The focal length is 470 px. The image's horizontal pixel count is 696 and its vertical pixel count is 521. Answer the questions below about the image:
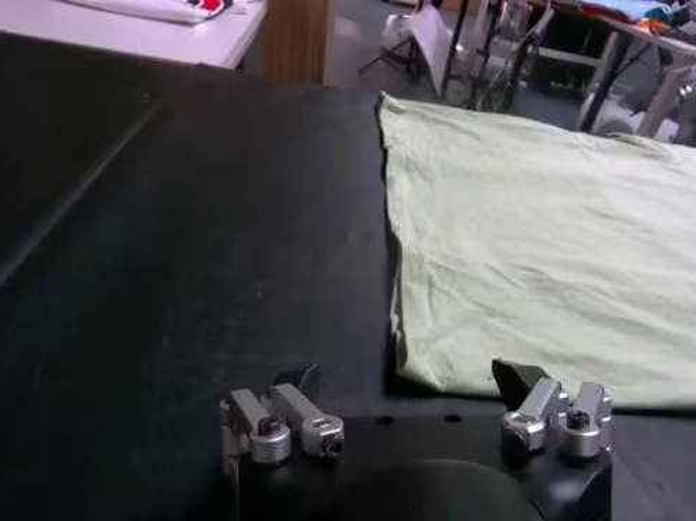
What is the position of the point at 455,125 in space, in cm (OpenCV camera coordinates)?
(12.6, -15.7, 53.1)

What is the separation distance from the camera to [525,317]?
0.290 m

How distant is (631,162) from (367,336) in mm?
453

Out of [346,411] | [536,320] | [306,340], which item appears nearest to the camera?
[346,411]

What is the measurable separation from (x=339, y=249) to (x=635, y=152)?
1.490ft

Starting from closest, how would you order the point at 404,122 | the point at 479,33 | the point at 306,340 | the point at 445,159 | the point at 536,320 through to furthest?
the point at 306,340 → the point at 536,320 → the point at 445,159 → the point at 404,122 → the point at 479,33

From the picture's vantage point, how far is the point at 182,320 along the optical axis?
0.256m

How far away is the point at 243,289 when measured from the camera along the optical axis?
28.2 centimetres

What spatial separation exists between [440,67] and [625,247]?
3.010 m

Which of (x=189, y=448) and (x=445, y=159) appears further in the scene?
(x=445, y=159)

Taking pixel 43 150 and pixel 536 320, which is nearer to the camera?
pixel 536 320

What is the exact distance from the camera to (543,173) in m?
0.468

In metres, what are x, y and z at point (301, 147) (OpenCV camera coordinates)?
(-0.042, -0.104, 0.435)

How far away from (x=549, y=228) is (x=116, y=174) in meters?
0.344

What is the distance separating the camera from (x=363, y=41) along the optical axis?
12.818 ft

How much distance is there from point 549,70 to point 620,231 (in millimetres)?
3822

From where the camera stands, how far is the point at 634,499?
0.678ft

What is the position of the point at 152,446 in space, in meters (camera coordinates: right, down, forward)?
(-0.081, 0.077, 0.200)

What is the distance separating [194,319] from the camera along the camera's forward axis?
25.8 cm

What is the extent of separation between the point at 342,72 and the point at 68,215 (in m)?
3.183

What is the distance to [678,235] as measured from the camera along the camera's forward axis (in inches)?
16.07

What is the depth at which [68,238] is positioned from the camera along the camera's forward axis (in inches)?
11.60

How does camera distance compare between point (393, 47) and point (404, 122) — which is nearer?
point (404, 122)
